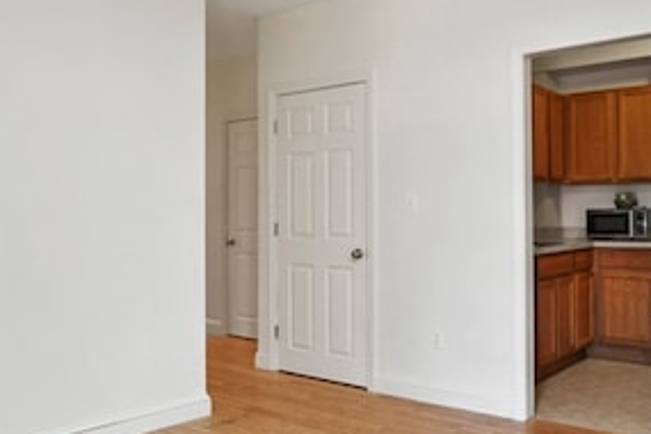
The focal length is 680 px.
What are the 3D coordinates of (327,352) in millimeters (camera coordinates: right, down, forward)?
(-6, 971, 4876)

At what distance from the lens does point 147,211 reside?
144 inches

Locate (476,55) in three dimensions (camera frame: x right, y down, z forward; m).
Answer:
(0.88, -0.97, 4.22)

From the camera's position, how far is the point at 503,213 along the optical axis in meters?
4.10

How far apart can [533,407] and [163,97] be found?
9.31 feet

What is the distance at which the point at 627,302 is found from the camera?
228 inches

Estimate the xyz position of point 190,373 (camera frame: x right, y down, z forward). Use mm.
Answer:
(-794, 908, 3867)

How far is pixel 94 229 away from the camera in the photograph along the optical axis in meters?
3.36

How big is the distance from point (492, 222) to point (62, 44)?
2602 millimetres

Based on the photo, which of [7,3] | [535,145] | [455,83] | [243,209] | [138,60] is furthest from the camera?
[243,209]

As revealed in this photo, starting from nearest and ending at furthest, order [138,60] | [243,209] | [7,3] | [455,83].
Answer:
[7,3] < [138,60] < [455,83] < [243,209]

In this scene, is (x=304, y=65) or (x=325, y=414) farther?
(x=304, y=65)

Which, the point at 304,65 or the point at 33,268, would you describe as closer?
the point at 33,268

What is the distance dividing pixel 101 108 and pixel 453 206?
220 centimetres

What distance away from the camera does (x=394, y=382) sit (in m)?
4.53

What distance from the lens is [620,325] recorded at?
580cm

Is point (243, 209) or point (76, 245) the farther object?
point (243, 209)

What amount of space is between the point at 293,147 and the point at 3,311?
2.63 meters

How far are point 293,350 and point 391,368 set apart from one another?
0.83m

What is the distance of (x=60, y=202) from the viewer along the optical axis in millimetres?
3195

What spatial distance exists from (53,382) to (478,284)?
2.49 metres

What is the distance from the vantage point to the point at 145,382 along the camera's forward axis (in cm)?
361

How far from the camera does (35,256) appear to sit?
3.08 m
